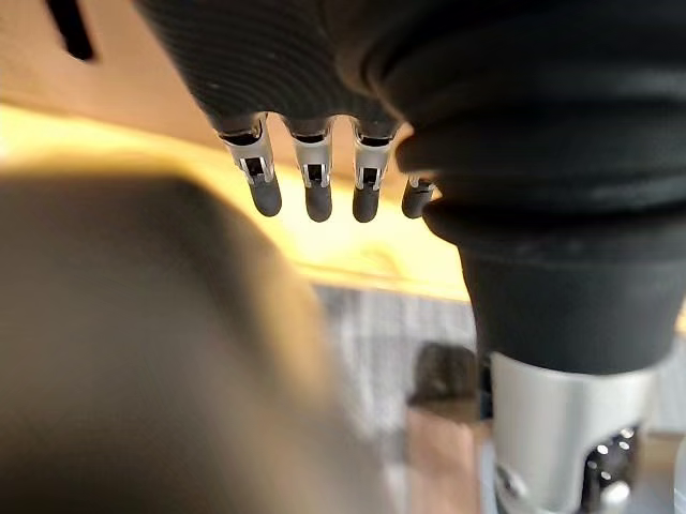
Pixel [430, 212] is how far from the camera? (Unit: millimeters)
Estimated at 68 millimeters.
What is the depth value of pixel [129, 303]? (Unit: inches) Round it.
3 inches or so.
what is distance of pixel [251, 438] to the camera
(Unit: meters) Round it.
Somewhere near 0.09 meters.
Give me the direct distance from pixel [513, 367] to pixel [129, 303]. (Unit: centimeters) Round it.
I get 10 centimeters.
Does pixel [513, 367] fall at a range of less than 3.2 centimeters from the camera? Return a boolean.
false
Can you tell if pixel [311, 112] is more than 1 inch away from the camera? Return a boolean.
true
